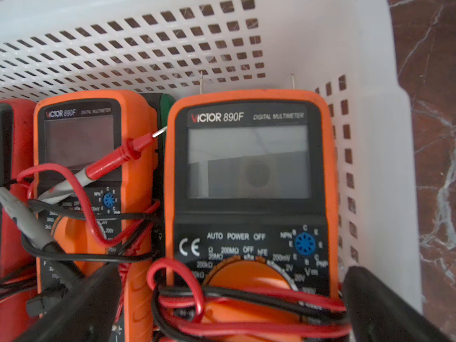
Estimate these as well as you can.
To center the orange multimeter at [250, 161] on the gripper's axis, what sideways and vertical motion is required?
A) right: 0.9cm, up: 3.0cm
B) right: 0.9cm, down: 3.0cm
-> A
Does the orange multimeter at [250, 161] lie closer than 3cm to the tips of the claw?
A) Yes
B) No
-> B
